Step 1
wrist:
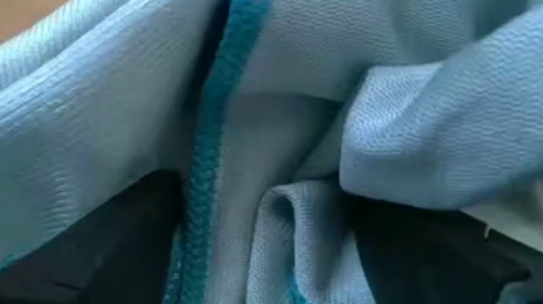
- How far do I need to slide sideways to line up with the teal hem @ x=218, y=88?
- 1 centimetre left, approximately.
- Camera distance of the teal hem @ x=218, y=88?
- Estimated at 8 centimetres.
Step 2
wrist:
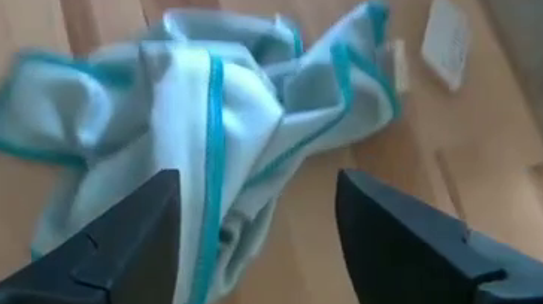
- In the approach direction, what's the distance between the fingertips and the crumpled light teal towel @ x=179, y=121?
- Around 7 centimetres to go.
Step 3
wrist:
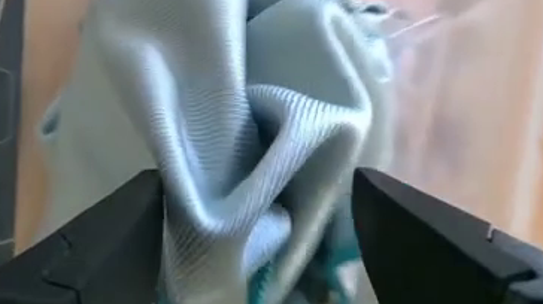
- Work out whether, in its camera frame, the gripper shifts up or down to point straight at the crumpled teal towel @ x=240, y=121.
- Needs to go up.
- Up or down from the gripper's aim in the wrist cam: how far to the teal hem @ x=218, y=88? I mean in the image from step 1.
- That's 3 centimetres up, gripper frame.
